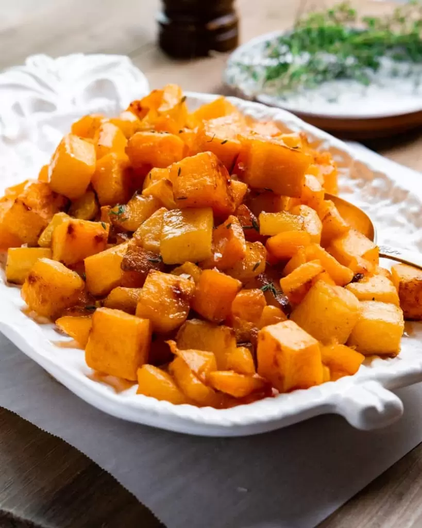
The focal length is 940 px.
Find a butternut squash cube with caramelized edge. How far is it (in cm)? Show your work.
Position in the image: (288, 357)
Endpoints: (265, 327), (311, 386)
Span in the image = √((311 - 265)² + (386 - 327)²) = 75 px
Actual span ≈ 2.7 cm
Depth = focal length × actual span / span in the image = 940 × 2.7 / 75 = 33.8 cm
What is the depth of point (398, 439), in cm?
35.9
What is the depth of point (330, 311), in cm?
35.7
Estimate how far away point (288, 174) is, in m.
0.402
